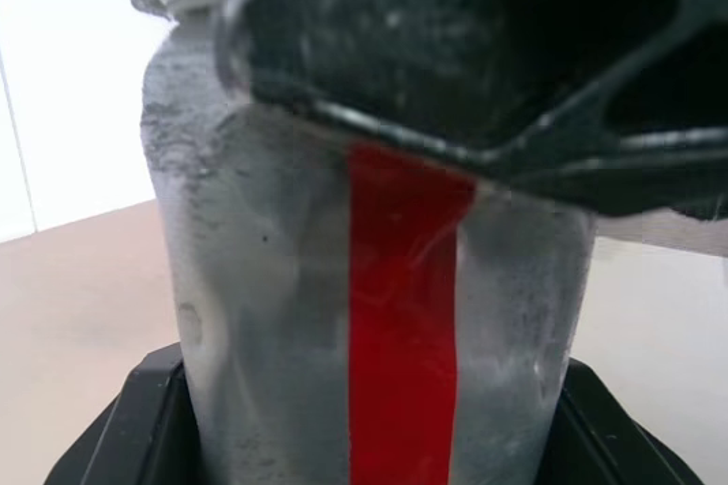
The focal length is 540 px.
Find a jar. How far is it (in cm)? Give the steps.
Pixel: (375, 378)
Opposite edges: (179, 319), (575, 319)
Apparent span = 575 − 179 = 396 px
Physical span ≈ 4.5 cm
Distance from the camera = focal length × physical span / apparent span = 540 × 4.5 / 396 = 6.1 cm
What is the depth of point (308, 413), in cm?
6.1
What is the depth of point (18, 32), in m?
0.548
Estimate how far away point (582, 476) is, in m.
0.065
